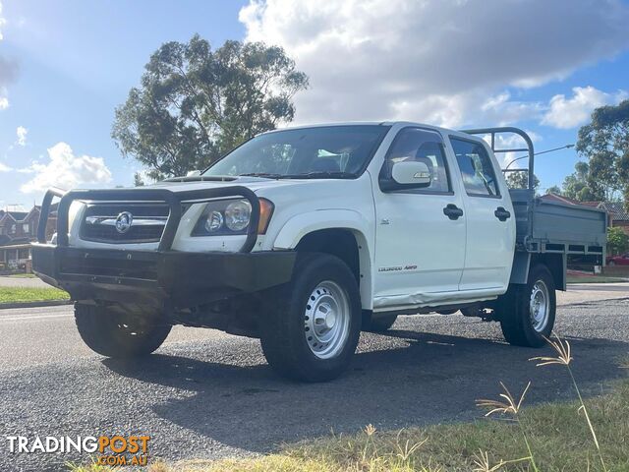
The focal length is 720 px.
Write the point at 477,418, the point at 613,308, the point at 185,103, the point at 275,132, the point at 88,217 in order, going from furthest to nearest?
1. the point at 185,103
2. the point at 613,308
3. the point at 275,132
4. the point at 88,217
5. the point at 477,418

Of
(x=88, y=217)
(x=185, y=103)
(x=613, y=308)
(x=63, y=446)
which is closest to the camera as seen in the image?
(x=63, y=446)

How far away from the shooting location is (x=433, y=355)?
6.80 m

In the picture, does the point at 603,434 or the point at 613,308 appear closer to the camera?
the point at 603,434

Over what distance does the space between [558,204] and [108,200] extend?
16.8 feet

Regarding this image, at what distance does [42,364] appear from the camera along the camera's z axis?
5.70 metres

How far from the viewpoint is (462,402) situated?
15.4 feet

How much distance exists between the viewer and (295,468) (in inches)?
121

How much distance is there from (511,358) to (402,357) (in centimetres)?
104

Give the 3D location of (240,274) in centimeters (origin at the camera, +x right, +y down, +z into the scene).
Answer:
(-46, 24, 443)

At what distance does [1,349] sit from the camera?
696cm

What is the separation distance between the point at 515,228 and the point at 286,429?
441cm

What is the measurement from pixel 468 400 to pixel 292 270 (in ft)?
4.75

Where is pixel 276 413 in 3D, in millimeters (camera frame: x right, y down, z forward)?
(-220, 1032, 4172)

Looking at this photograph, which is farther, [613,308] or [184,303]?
[613,308]

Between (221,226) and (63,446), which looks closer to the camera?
(63,446)

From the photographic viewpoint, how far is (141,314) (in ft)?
16.4

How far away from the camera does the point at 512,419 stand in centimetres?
402

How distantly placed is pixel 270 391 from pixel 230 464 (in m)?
1.61

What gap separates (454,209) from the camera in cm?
645

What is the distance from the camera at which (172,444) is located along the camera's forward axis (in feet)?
11.6

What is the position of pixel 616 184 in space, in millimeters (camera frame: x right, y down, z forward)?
(24735, -4223, 58688)

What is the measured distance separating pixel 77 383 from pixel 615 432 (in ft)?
11.1
